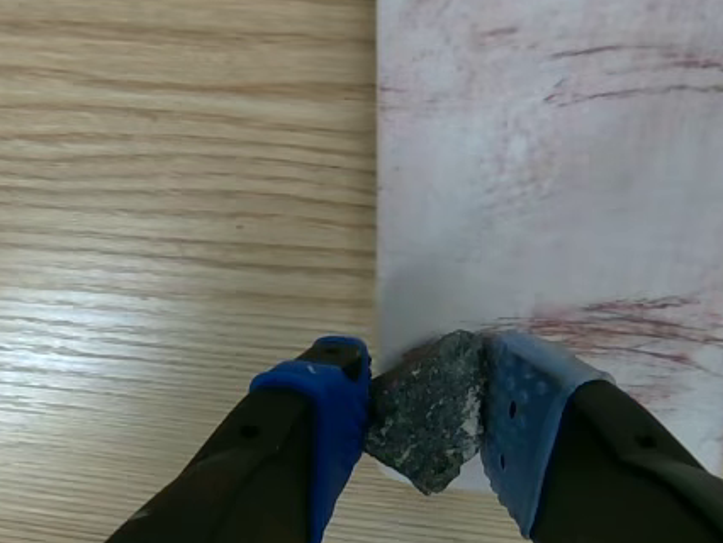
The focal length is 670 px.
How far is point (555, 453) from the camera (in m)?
0.107
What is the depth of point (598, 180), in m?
0.099
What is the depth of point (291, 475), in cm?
10.3
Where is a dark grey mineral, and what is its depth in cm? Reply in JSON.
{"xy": [425, 430], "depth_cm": 12.9}
